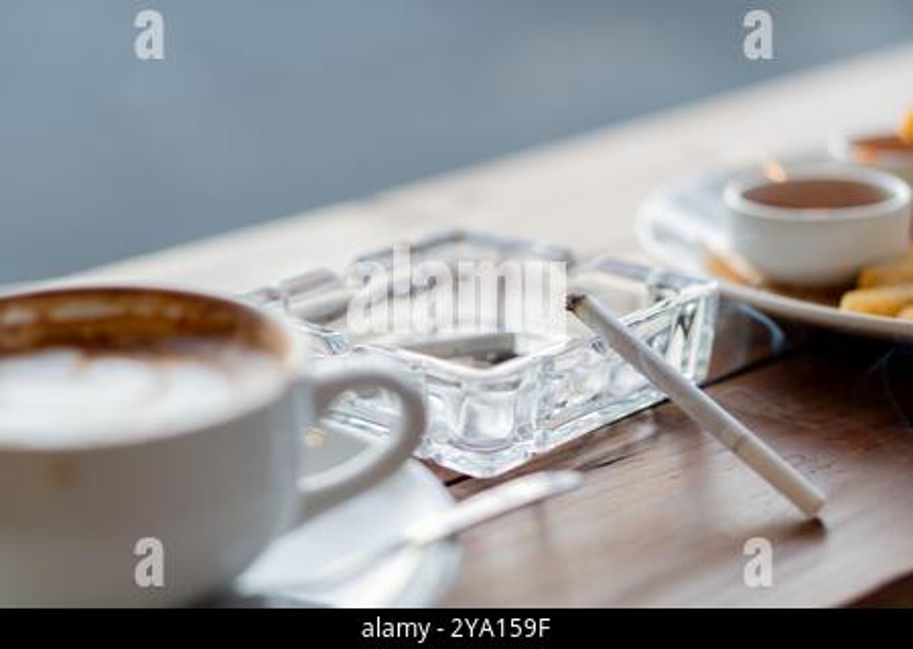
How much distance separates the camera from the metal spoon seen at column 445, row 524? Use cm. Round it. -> The depth is 57 centimetres.
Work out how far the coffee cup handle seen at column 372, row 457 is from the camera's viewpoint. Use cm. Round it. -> The coffee cup handle seen at column 372, row 457 sits about 56 centimetres away.
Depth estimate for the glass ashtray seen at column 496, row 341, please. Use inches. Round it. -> Close to 27 inches.
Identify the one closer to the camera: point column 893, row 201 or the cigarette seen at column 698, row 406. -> the cigarette seen at column 698, row 406
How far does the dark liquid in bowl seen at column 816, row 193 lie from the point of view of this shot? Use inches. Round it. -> 30 inches from the camera.
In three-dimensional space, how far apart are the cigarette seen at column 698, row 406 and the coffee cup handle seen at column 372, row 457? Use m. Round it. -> Best guess: 0.10 metres.
